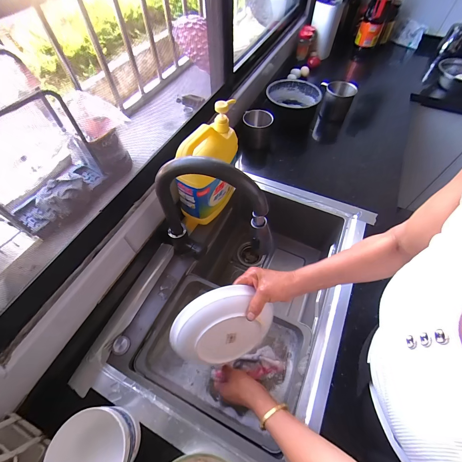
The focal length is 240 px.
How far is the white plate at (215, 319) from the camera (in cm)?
43.5
